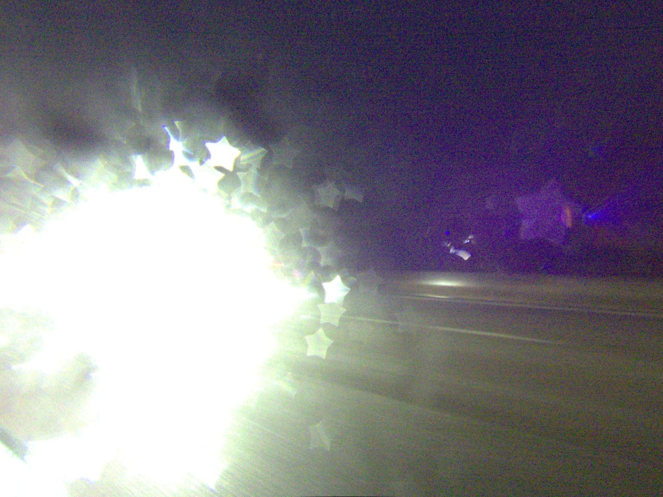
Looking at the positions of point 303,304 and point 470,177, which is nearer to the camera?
point 303,304

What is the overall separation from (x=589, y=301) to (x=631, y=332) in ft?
11.7

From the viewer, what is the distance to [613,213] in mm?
31472

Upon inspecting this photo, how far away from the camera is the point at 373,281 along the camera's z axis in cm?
1484

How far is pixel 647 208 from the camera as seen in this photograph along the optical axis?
98.9ft

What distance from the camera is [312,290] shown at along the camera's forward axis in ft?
51.4

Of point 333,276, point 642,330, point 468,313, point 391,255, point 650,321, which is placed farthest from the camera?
point 391,255

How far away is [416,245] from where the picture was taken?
149 feet

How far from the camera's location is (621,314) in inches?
340

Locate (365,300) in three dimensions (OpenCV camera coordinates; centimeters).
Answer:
(102, 148, 1217)

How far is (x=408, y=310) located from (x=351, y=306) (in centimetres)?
166

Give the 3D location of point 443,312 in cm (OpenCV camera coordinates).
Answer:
(262, 145, 957)

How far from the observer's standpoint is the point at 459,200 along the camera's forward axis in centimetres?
4212

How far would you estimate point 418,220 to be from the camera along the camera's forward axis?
152 feet

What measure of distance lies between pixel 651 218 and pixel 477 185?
589 inches

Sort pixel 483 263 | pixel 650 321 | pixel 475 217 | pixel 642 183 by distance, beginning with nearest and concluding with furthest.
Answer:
pixel 650 321 < pixel 483 263 < pixel 642 183 < pixel 475 217

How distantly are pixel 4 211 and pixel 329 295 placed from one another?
10.3 m

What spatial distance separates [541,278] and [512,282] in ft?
2.57

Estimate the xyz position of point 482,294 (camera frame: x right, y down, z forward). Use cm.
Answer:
(444, 131, 1193)

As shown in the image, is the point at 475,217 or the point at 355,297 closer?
the point at 355,297

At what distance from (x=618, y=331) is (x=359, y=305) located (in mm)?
5832

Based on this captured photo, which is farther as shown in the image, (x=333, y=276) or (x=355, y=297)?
(x=333, y=276)

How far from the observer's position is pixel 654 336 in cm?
632
